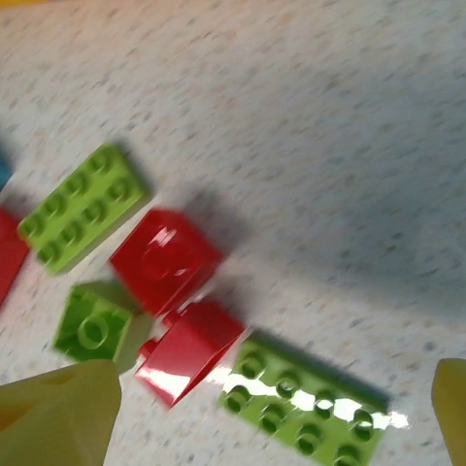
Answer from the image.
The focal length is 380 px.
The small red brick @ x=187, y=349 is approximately 0.022 m in width.
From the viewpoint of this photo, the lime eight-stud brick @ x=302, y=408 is 0.150 m away.
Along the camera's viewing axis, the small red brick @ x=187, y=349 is 0.141 m out.
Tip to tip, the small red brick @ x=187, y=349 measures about 0.042 m.
